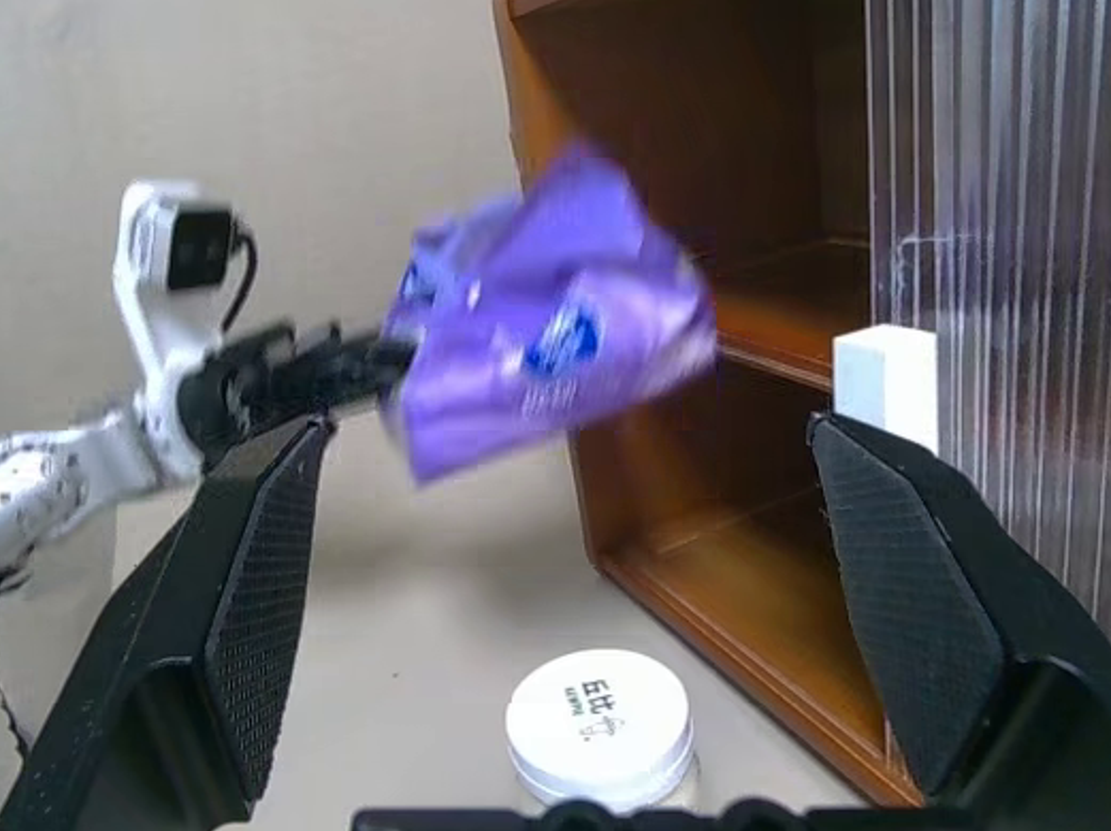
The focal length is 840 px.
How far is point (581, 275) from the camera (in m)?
0.277
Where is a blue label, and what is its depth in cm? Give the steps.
Position in the image: (570, 341)
Endpoints: (542, 375), (591, 317)
Apparent size = √((591 − 542)² + (375 − 317)²) = 76 px
Actual size ≈ 2.5 cm
Depth = focal length × actual size / apparent size = 840 × 2.5 / 76 = 27.6 cm
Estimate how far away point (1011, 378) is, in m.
0.191
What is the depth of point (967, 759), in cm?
7.4
